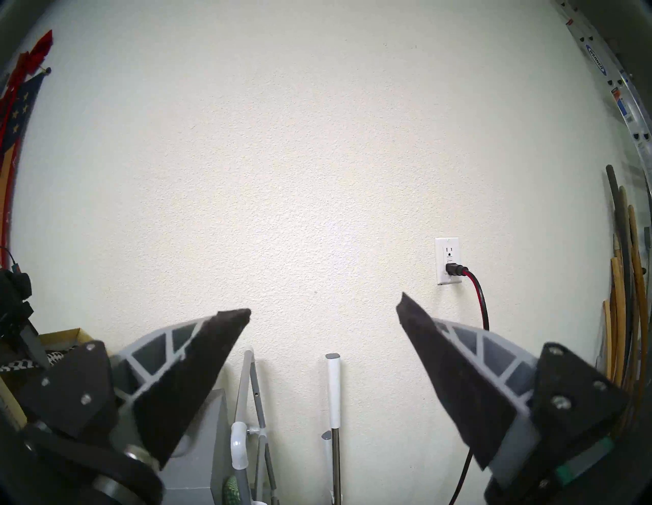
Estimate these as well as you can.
[request] Find the distance between pixel 395,43 and the camera. Answer in inches. Tell me briefly.
[reply] The camera is 23.7 inches from pixel 395,43.
[request] Which object, pixel 157,110 or pixel 142,355, has more distance to the camera? Tell me briefly.
[reply] Pixel 157,110, it's more distant.
[request] how far is pixel 248,287 from pixel 142,355 in real life
Answer in inches. Tell me briefly.
[reply] Approximately 18.3 inches.
[request] Looking at this photo, is pixel 248,287 or pixel 479,277 farther from where the picture was taken? Tell me briefly.
[reply] I think pixel 479,277.
[request] Depth estimate for pixel 457,206, please. Answer in inches. Tell me briefly.
[reply] It's about 23.8 inches away.
[request] what depth is pixel 398,276 at
Answer in inches. Tell me briefly.
[reply] Its depth is about 22.5 inches.
[request] how far apart pixel 457,206 and pixel 398,276
Answer in inches. Tell me briefly.
[reply] 9.4 inches
